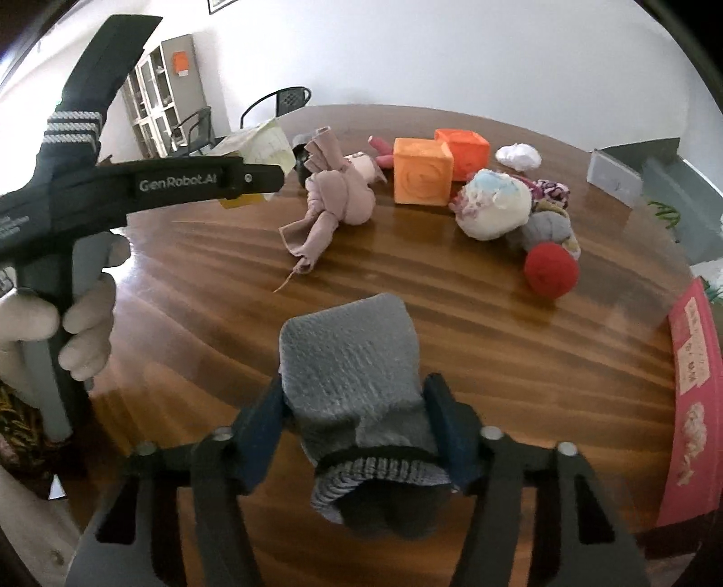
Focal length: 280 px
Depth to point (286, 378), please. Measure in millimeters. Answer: 111 millimetres or so.
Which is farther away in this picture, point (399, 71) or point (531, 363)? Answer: The farther one is point (399, 71).
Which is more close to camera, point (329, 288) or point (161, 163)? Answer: I'd say point (161, 163).
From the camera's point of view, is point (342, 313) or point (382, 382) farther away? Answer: The more distant is point (342, 313).
